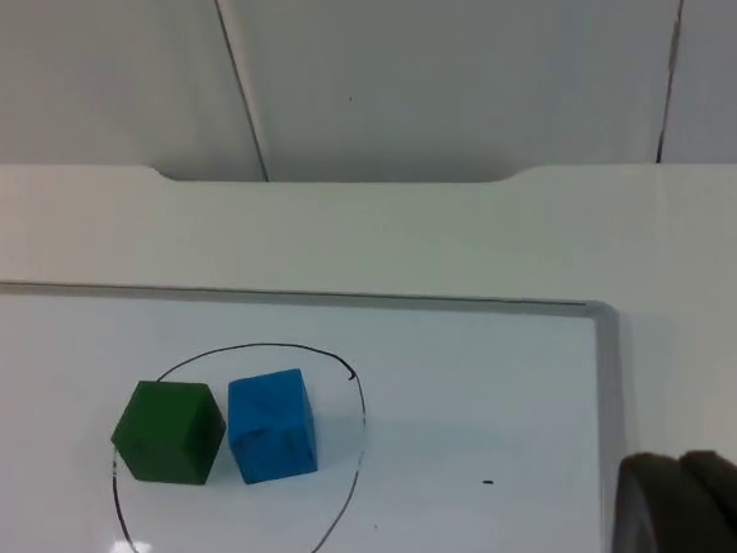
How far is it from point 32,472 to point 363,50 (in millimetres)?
451

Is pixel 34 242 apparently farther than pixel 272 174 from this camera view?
No

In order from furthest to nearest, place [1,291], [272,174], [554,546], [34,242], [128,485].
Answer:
[272,174] → [34,242] → [1,291] → [128,485] → [554,546]

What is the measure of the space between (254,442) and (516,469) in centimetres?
17.1

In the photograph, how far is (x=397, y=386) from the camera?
56.8cm

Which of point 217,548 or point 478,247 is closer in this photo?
point 217,548

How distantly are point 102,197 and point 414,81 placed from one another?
1.143 feet

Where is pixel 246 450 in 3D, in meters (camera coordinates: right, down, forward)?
(-0.078, 0.112, 0.493)

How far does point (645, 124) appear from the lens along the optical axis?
2.380 ft

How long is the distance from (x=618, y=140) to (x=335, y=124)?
0.903 feet

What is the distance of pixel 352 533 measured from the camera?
48.1 cm

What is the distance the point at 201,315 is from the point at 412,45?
1.010 ft

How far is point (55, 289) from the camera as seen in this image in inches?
27.78

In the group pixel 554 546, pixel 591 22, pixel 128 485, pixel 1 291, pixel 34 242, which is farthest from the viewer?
pixel 34 242

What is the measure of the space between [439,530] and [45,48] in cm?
60.9

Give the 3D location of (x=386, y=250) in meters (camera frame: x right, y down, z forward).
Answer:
(0.016, -0.024, 0.698)

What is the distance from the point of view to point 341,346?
23.85 inches

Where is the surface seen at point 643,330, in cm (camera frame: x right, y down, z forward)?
(20.9, 4.1, 58.6)

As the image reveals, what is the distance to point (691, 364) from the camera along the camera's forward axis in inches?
21.90

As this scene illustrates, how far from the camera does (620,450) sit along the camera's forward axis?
504 mm

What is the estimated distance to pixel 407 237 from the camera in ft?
2.326

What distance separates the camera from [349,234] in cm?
72.3

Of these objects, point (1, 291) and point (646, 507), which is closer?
point (646, 507)
